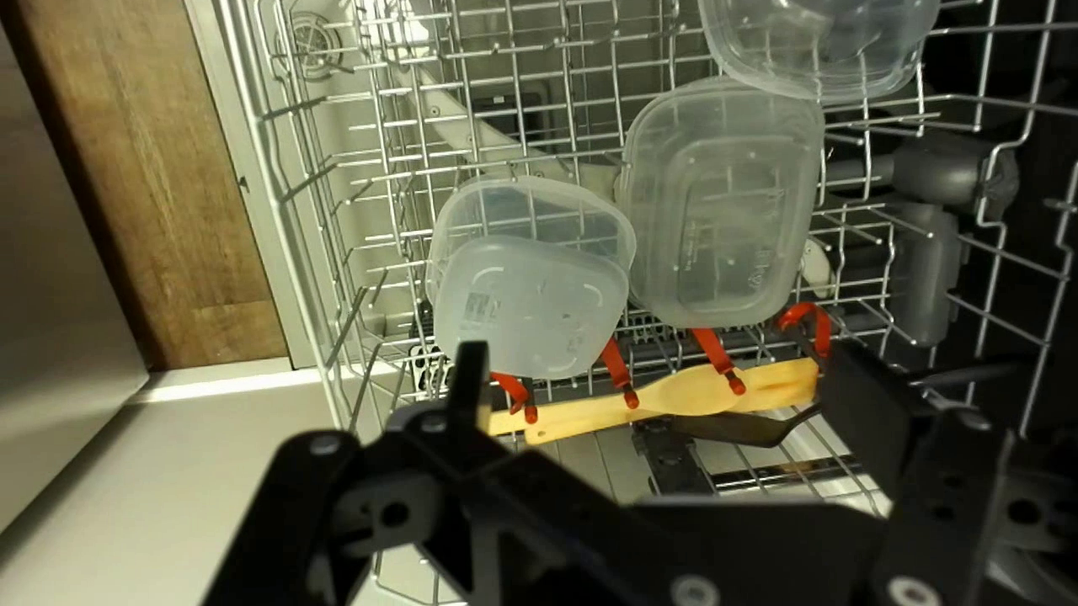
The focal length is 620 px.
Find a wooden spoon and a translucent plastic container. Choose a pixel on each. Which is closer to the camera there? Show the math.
Wooden spoon: pixel (691, 394), depth ≈ 54.4 cm
Translucent plastic container: pixel (829, 51), depth ≈ 43.8 cm
Comparison: 43.8 < 54.4
Answer: translucent plastic container
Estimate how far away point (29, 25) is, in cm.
86.6
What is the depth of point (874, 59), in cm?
44.3
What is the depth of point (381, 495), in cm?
11.1
